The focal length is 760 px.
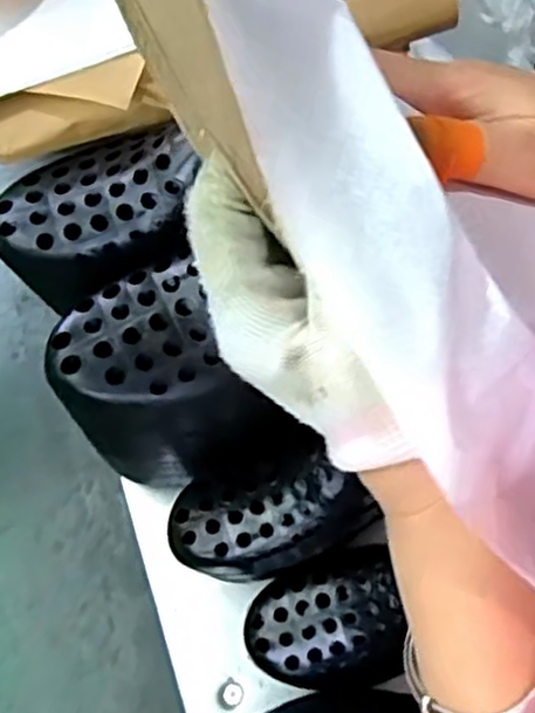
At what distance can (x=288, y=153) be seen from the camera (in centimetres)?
21.9

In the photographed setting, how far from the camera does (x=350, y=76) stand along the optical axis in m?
0.226

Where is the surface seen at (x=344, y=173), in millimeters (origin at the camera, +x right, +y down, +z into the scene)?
(24, -56, 224)

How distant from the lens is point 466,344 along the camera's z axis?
0.221 meters

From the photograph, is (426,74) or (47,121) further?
(47,121)

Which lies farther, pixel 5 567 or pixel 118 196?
pixel 5 567

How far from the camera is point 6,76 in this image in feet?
1.547

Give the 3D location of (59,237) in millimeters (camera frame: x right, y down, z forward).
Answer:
(-122, -74, 463)

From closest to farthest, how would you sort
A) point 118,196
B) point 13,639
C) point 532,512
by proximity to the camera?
point 532,512
point 118,196
point 13,639

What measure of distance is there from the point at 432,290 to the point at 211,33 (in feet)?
0.316

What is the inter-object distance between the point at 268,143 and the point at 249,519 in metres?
0.318

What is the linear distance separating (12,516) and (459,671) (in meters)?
0.480

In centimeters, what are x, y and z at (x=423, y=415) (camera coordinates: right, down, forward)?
(4.5, 1.5, 21.5)

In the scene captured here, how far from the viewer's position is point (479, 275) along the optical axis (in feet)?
0.736

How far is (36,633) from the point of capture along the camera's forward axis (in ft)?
2.046

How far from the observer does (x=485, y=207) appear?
257 millimetres

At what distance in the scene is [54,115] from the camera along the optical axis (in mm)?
480

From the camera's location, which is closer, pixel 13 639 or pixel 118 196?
pixel 118 196

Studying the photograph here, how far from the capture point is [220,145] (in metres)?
0.221

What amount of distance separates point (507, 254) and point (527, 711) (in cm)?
14.9

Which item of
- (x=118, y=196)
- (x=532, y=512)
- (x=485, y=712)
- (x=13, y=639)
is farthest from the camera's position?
(x=13, y=639)

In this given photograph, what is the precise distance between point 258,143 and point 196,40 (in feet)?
0.108

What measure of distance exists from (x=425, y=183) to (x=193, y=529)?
335mm
